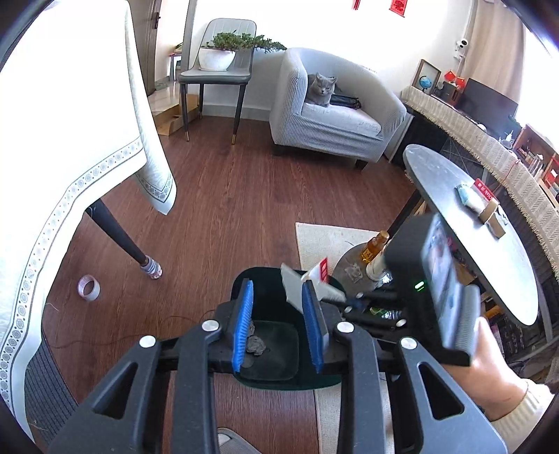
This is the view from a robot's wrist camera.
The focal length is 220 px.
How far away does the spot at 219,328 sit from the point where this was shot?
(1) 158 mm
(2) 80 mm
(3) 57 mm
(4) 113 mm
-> (2)
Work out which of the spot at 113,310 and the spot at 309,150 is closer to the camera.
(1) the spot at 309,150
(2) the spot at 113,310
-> (2)
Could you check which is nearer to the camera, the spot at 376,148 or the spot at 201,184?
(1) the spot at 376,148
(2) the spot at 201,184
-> (2)
